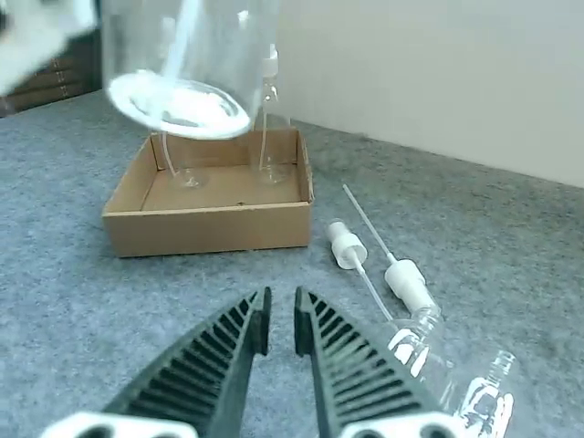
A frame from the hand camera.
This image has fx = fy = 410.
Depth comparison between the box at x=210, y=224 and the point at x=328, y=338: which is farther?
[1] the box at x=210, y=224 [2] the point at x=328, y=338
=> 1
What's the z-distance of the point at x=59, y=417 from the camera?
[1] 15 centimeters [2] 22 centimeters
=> 2
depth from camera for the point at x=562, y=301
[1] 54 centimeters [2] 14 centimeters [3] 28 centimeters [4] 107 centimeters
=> 3
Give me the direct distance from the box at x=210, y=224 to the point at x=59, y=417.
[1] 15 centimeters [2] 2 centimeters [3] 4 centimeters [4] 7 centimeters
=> 1
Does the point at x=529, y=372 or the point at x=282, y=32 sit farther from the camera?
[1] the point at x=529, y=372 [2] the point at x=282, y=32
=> 2
